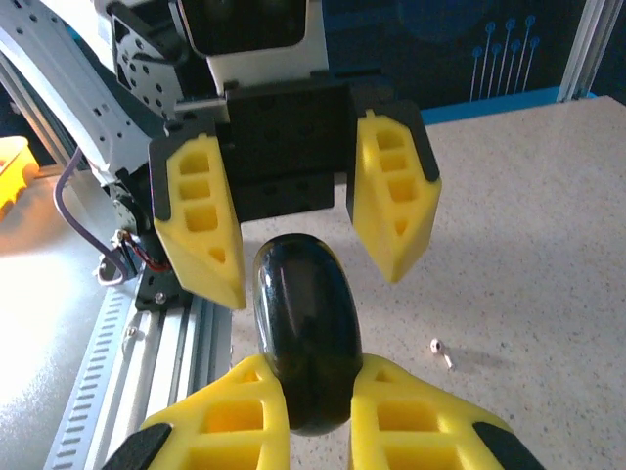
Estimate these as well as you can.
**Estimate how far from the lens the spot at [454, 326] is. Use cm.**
Roughly 40 cm.

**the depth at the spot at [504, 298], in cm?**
I'd estimate 42 cm.

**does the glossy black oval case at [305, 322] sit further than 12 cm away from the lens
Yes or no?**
no

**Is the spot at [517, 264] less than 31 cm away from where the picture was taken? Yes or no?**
no

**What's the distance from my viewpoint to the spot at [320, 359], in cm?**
8 cm.

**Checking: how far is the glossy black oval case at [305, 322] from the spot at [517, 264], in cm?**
Looks like 45 cm.

